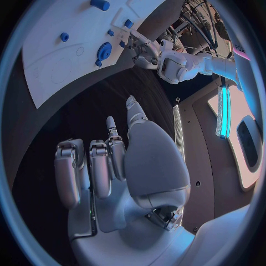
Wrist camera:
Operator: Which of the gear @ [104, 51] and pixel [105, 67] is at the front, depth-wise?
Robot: The gear @ [104, 51]
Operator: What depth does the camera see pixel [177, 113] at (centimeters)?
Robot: 214.5 centimeters
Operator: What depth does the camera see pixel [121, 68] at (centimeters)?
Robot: 50.1 centimeters
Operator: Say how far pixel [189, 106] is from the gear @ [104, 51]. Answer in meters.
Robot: 2.483 meters
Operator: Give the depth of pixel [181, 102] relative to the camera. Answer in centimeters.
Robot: 231.2 centimeters
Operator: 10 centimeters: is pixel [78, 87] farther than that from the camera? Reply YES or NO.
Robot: YES
